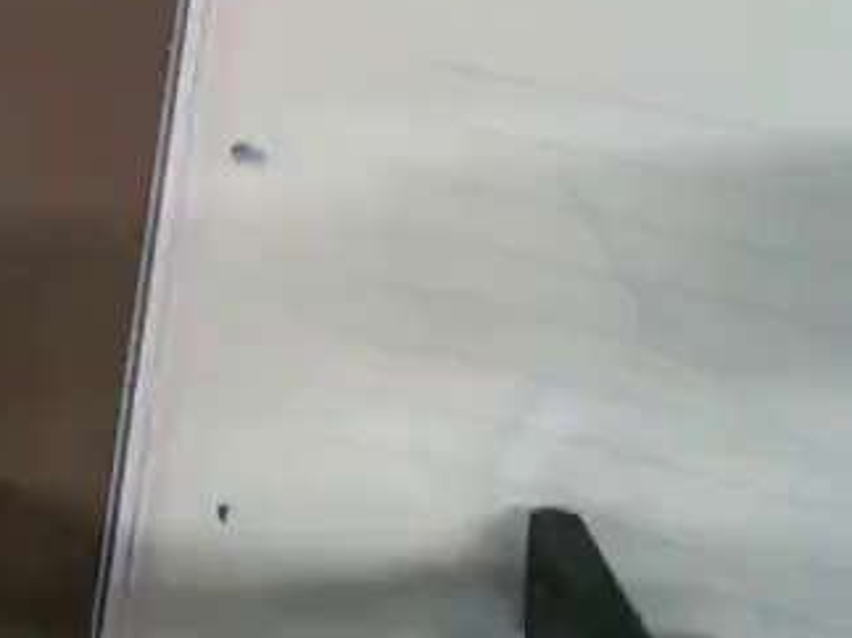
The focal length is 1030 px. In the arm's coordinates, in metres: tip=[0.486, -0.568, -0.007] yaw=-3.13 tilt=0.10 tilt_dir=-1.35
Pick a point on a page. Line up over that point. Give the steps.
Page: at (629, 280)
Where the gripper would land: (232, 522)
Offset right in the picture ≈ 0.057 m
Offset up in the picture ≈ 0.038 m
Picture right, in the arm's axes = (cos(yaw), sin(yaw)) = (cos(-3.13), sin(-3.13)) = (-1.000, -0.012)
Picture up, in the arm's axes = (-sin(yaw), cos(yaw)) = (0.012, -1.000)
Move = offset right × picture right + offset up × picture up = 0.057 × (-1.000, -0.012) + 0.038 × (0.012, -1.000) = (-0.057, -0.039) m
Target = tip + move = (0.486, -0.568) + (-0.057, -0.039) = (0.429, -0.607) m
Distance to move = √((-0.057)² + (-0.039)²) = 0.069 m
Lined up to begin with (within 0.02 m)? 0.069 ≥ 0.02, so no
